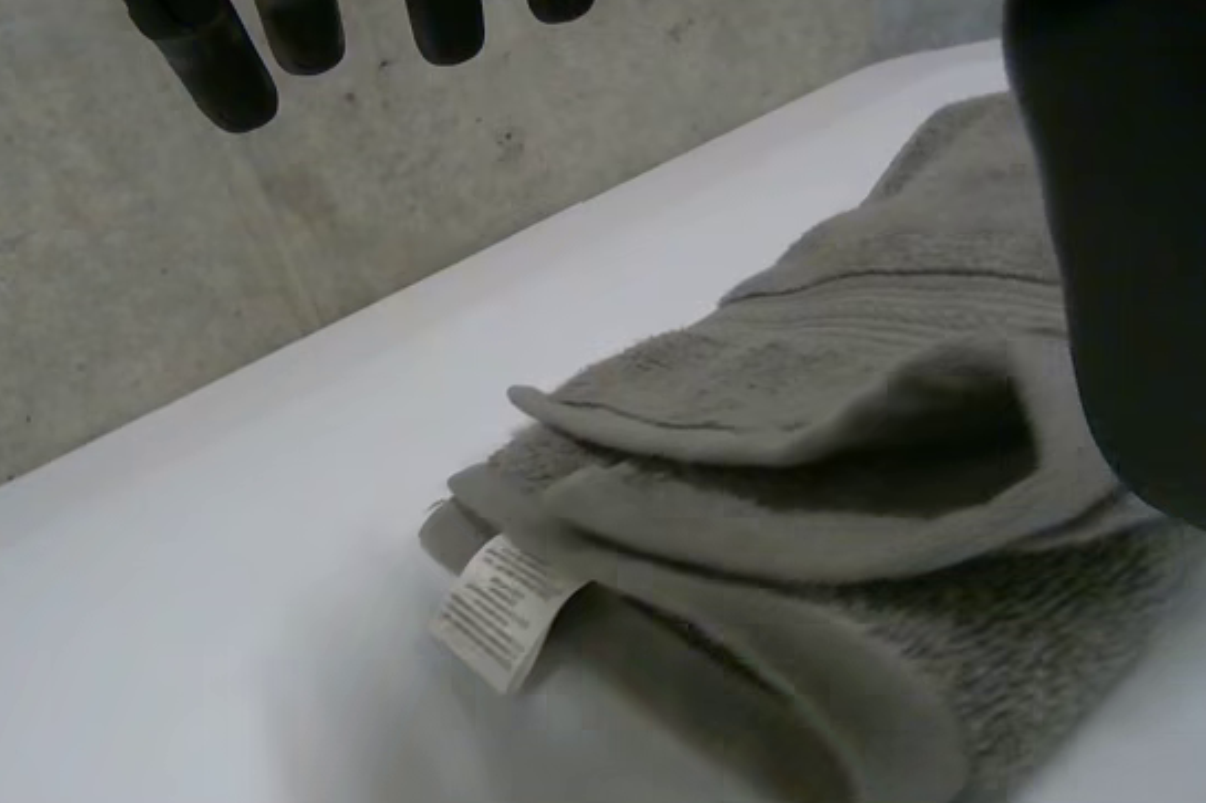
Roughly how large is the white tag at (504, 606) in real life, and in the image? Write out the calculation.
Actual size ~ 3.6 cm
Opposite edges: (467, 664), (534, 560)
Size in pixels = sqrt((534 - 467)**2 + (664 - 560)**2) = 124 px
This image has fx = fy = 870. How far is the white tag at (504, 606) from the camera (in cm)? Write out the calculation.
Depth = focal length * actual size / size in pixels = 870 * 3.6 / 124 = 25.3 cm
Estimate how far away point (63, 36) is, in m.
0.567
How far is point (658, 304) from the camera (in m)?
0.466
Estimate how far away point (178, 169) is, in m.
0.612
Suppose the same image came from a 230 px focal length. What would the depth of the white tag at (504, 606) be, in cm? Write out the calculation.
Depth = focal length * actual size / size in pixels = 230 * 3.6 / 124 = 6.7 cm
